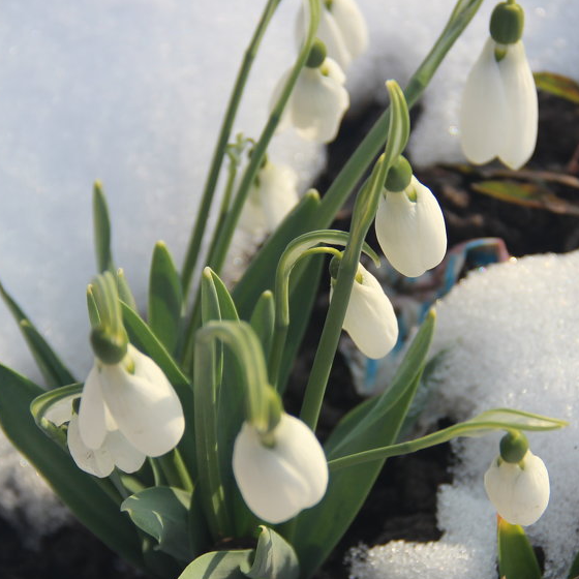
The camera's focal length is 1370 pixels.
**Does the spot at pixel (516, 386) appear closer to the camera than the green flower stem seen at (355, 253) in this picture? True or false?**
False

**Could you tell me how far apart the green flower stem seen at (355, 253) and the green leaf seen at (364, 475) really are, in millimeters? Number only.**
60

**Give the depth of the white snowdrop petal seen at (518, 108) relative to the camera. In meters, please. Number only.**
0.237

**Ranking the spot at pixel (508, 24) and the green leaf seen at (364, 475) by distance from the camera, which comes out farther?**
green leaf seen at (364, 475)

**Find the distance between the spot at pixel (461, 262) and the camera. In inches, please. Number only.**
12.8

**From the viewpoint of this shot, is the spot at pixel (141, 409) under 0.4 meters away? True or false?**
True

